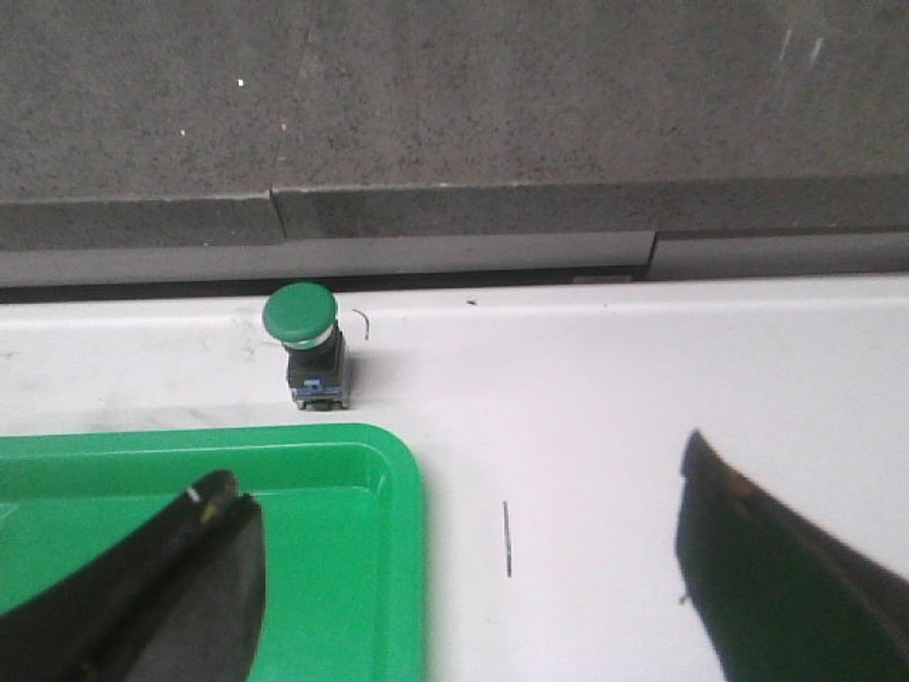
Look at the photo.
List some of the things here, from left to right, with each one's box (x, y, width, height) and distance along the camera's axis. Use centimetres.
1. green plastic tray: [0, 425, 423, 257], 37.0 cm
2. green push button: [263, 283, 74, 67], 35.7 cm

